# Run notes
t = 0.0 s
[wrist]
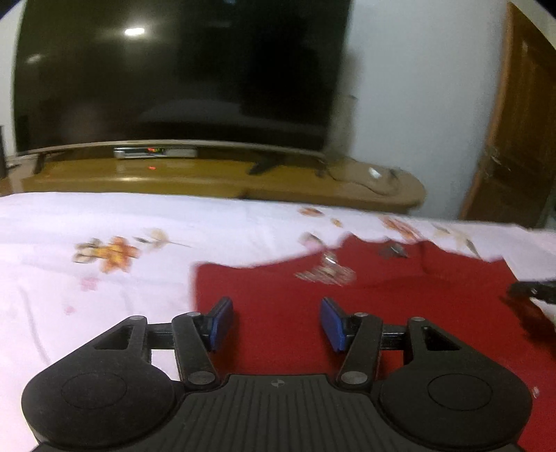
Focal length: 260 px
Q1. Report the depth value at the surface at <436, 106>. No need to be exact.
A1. about 36 inches

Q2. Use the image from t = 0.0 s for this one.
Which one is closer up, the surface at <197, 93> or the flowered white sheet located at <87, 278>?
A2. the flowered white sheet located at <87, 278>

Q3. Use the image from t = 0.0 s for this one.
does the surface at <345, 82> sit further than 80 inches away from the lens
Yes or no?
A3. no

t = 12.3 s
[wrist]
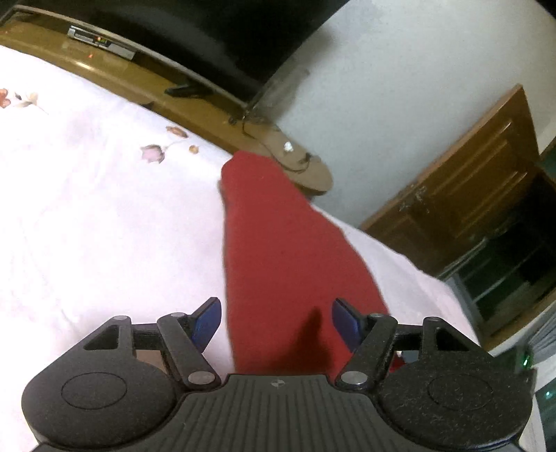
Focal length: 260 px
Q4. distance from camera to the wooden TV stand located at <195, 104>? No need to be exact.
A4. about 24 inches

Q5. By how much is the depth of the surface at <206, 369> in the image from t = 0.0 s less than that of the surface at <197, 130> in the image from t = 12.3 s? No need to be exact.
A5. 20 inches

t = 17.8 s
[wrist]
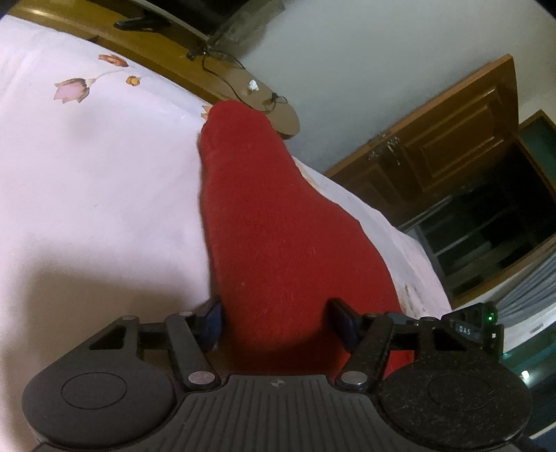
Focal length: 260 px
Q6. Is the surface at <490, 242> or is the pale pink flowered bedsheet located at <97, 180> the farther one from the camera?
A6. the surface at <490, 242>

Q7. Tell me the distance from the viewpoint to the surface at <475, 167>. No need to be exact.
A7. about 54 inches

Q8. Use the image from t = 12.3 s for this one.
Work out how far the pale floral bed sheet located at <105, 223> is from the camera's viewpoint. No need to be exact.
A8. about 6 inches

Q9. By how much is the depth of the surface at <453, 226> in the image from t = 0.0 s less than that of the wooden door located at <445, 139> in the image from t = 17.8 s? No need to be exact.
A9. 28 inches

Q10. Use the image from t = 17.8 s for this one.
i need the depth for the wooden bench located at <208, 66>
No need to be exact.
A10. about 22 inches

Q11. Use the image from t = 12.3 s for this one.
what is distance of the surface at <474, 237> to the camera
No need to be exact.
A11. about 61 inches

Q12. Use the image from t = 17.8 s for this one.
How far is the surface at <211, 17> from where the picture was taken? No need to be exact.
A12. about 18 inches

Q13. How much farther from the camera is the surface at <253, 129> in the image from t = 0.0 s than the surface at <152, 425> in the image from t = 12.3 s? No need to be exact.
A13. 26 inches

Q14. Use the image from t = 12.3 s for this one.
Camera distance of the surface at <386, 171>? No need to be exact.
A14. about 49 inches

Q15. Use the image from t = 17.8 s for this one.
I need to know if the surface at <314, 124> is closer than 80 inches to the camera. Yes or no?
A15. yes

